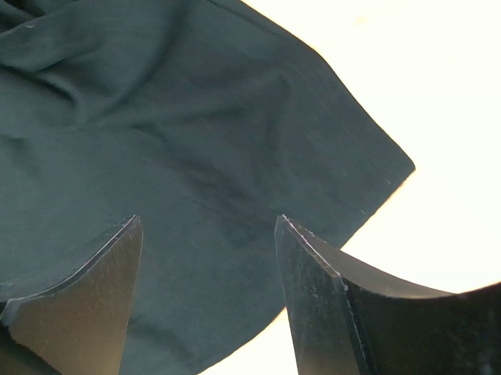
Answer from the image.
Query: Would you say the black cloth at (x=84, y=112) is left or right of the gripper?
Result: left
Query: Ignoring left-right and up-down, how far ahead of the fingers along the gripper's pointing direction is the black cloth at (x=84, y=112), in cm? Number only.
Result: 13.8
